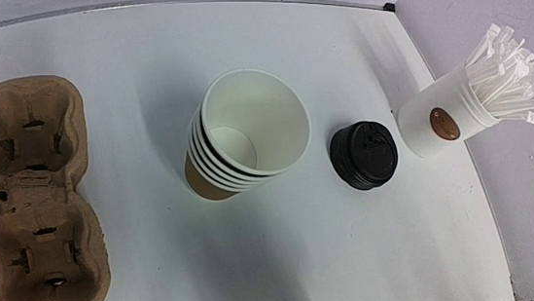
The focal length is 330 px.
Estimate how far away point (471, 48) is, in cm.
52.8
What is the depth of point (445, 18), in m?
0.56
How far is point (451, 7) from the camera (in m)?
0.54
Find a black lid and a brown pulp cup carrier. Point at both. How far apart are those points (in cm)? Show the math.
Black lid: at (363, 149), depth ≈ 40.6 cm
Brown pulp cup carrier: at (43, 253), depth ≈ 25.0 cm
Gap across the image ≈ 34.7 cm
Depth gap = 40.6 - 25.0 = 15.6 cm
Total distance = sqrt(gap across the image^2 + depth gap^2) = sqrt(34.7^2 + 15.6^2) = 38.0 cm
